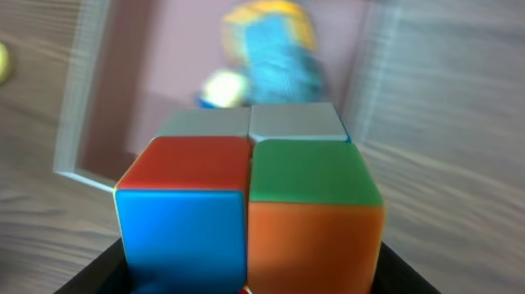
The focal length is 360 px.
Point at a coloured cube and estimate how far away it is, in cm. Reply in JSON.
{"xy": [180, 189], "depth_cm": 6.6}
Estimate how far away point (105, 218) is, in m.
0.359
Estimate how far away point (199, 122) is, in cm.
9.6
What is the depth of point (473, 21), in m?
0.280
